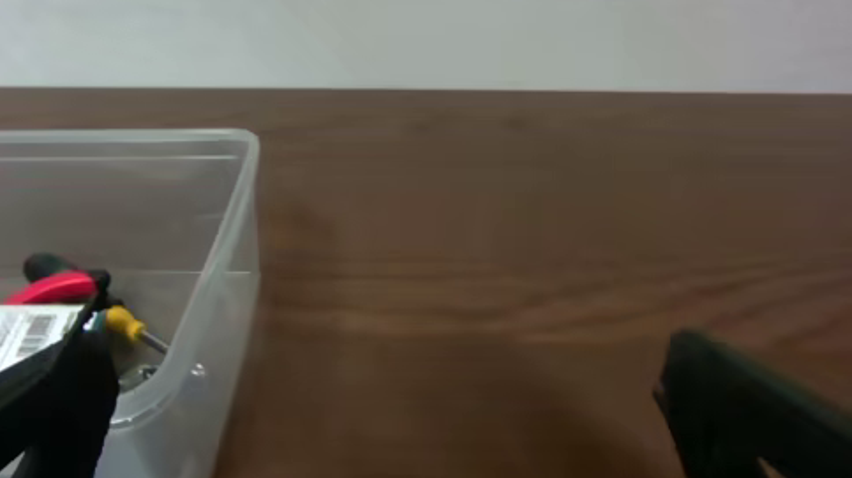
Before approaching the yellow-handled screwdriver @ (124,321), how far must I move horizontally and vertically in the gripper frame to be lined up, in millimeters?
Shift 143 mm left and 135 mm down.

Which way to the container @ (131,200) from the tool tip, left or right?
left

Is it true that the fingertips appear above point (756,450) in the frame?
Yes.

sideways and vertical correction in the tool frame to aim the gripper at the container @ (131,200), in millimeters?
Shift 155 mm left and 90 mm down.

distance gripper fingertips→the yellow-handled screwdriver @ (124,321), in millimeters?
Close to 264 mm.

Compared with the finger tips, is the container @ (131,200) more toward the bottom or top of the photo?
The container @ (131,200) is closer to the top edge than the finger tips.

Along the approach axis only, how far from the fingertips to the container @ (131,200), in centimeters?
The container @ (131,200) is 23.5 cm ahead.

